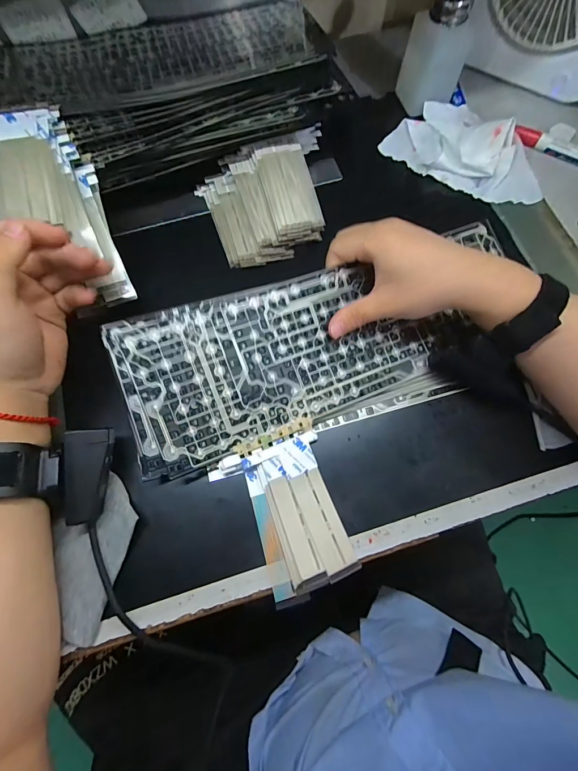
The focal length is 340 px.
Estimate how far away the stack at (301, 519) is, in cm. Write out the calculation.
Edges: (269, 447), (318, 589)
Real size: about 12.1 cm
Apparent size = sqrt((318 - 269)^2 + (589 - 447)^2) = 150 px
Depth = focal length * real size / apparent size = 340 * 12.1 / 150 = 27.4 cm
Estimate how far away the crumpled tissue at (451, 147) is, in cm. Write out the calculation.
Edges: (386, 136), (543, 198)
Real size: about 19.3 cm
Apparent size = sqrt((543 - 386)^2 + (198 - 136)^2) = 169 px
Depth = focal length * real size / apparent size = 340 * 19.3 / 169 = 38.8 cm
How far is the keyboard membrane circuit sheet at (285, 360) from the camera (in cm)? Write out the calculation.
Edges: (125, 405), (461, 315)
Real size: about 30.7 cm
Apparent size = sqrt((461 - 125)^2 + (405 - 315)^2) = 348 px
Depth = focal length * real size / apparent size = 340 * 30.7 / 348 = 30.0 cm
